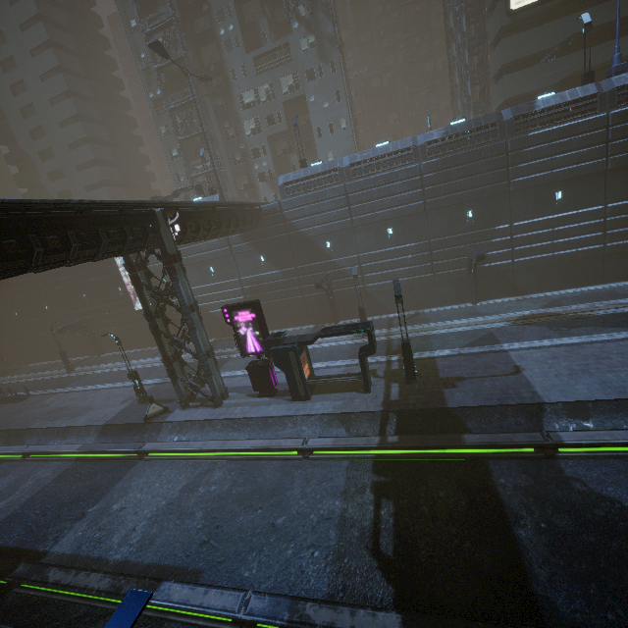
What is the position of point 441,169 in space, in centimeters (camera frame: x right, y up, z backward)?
(981, 1117, -2423)

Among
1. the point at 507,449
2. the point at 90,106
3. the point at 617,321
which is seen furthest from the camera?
the point at 90,106

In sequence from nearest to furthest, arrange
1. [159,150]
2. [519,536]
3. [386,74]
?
1. [519,536]
2. [386,74]
3. [159,150]

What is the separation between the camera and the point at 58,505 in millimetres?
15945

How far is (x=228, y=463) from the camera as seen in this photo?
16.0 meters

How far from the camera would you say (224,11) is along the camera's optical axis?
120ft

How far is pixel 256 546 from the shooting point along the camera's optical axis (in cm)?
1143

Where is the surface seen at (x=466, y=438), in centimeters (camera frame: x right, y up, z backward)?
(635, -517, -1307)

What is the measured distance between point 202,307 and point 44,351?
26182 mm

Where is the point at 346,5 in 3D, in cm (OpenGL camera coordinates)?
(559, 5252, -5344)

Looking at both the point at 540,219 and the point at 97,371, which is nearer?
the point at 540,219

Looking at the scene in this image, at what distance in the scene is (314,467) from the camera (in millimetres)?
14445

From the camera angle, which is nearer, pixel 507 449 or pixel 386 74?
pixel 507 449

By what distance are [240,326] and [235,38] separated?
127ft

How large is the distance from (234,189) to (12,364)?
39.9 meters

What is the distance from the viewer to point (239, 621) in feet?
29.8

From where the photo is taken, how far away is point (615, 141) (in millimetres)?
21297

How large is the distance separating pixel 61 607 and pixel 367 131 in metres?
67.9

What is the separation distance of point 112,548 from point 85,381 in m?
22.8

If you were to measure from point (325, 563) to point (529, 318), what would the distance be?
65.5ft

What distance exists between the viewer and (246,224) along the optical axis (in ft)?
84.2

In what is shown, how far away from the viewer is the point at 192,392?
64.9 ft

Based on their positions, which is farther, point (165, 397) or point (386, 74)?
point (386, 74)
